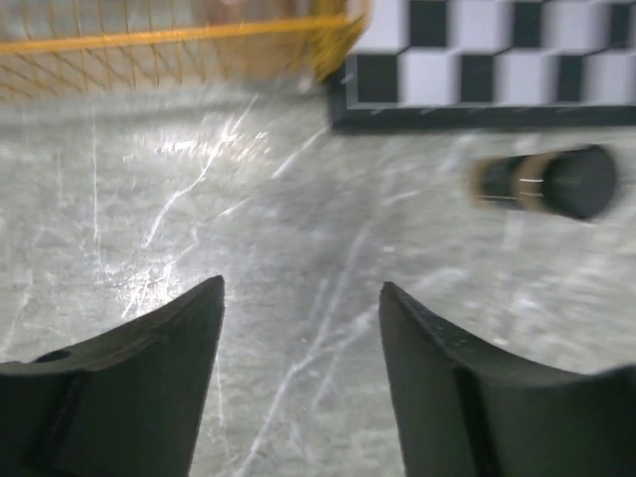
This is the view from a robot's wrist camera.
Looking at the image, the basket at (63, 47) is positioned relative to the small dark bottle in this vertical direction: up.
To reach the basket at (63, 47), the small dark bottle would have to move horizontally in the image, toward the left.
